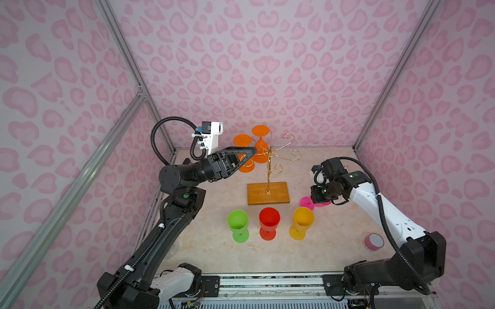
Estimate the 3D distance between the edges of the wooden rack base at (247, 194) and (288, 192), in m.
0.215
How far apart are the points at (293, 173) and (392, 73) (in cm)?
66.6
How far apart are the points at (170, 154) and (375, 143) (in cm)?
124.5
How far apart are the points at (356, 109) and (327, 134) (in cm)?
21.0
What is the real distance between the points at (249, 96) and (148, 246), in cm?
81.4
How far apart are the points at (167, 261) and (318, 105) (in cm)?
104.2
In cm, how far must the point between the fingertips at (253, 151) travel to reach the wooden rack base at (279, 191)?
56.4
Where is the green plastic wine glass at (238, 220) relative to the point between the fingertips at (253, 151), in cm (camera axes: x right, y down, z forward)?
-6.7, 26.9, 32.9
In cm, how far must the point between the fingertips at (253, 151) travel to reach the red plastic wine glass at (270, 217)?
39.6
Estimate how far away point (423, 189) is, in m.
0.793
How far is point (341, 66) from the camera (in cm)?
89.0
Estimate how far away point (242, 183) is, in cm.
105.9
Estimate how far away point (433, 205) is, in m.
0.754
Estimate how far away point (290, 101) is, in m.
1.023
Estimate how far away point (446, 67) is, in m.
0.685
